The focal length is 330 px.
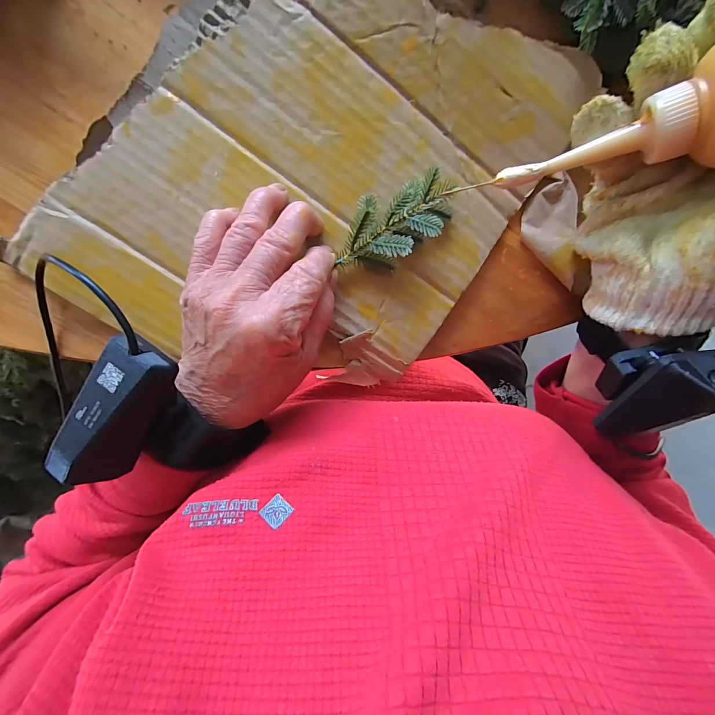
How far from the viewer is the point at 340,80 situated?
191 mm

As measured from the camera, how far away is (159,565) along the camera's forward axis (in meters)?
0.143

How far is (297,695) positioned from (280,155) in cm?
25.2

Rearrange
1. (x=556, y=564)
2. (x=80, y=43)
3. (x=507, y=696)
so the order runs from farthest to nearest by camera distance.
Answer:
(x=80, y=43) → (x=556, y=564) → (x=507, y=696)

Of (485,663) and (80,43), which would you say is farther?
(80,43)

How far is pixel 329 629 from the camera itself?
0.417 ft

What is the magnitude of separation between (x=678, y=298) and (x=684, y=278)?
11 millimetres

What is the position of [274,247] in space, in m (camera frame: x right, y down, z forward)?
(-0.041, -0.055, 0.165)

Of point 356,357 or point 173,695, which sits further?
point 356,357

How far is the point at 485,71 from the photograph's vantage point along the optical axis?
195mm

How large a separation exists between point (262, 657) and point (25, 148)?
287mm

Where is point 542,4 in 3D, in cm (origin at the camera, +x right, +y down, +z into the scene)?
(11.4, -21.8, 20.5)

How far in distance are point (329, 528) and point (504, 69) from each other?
273 mm

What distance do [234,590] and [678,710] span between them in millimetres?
173

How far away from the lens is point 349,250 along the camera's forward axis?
20.2cm

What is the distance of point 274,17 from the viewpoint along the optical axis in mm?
183

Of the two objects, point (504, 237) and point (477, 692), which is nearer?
point (477, 692)

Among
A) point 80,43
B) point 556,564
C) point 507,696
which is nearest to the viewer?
point 507,696

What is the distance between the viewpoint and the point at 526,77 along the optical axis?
197 mm

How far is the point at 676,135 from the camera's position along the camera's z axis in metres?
0.147

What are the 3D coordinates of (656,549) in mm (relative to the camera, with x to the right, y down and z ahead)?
(146, 94, 162)

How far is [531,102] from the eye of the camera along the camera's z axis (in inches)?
7.89

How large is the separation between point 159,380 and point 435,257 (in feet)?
0.566
